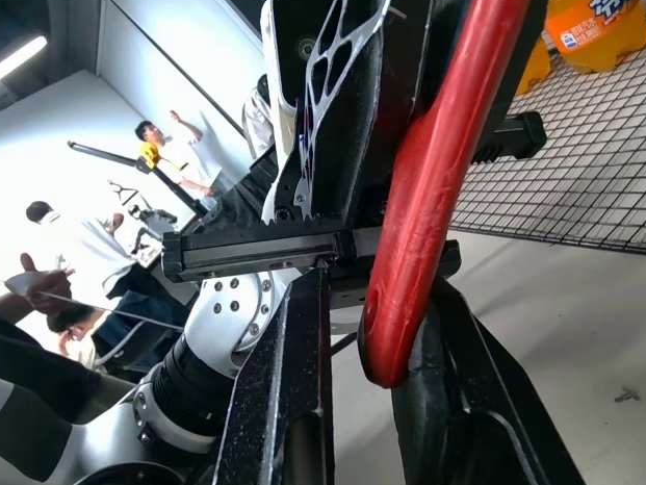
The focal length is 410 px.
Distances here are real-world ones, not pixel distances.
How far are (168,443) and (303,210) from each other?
18.1 centimetres

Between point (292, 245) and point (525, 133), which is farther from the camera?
point (525, 133)

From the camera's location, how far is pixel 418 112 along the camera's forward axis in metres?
0.063

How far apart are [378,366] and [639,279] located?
7.97 inches

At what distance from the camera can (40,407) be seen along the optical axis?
24.3cm

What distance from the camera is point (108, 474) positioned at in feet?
0.721

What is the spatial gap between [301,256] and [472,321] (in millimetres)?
46

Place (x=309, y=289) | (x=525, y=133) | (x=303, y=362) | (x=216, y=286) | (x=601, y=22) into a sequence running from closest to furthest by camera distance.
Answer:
(x=303, y=362)
(x=309, y=289)
(x=525, y=133)
(x=216, y=286)
(x=601, y=22)

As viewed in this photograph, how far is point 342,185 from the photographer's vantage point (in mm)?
93

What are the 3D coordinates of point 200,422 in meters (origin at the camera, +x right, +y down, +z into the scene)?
(-0.068, 0.100, 0.224)

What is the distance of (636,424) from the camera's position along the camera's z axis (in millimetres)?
162

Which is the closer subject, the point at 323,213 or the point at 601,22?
the point at 323,213

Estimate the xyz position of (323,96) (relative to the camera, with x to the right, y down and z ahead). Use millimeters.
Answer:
(0, -30, 84)

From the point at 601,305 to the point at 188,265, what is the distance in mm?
209

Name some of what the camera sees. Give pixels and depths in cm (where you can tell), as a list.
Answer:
- pale table [552, 306]
- black wire mesh rack [572, 170]
- orange plastic bottle [599, 29]: 31.9 cm
- flat red metal bottle opener [432, 189]: 5.7 cm

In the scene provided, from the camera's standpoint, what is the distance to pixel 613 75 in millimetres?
350

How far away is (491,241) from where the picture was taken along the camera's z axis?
0.314 meters

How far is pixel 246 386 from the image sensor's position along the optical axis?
0.064 m
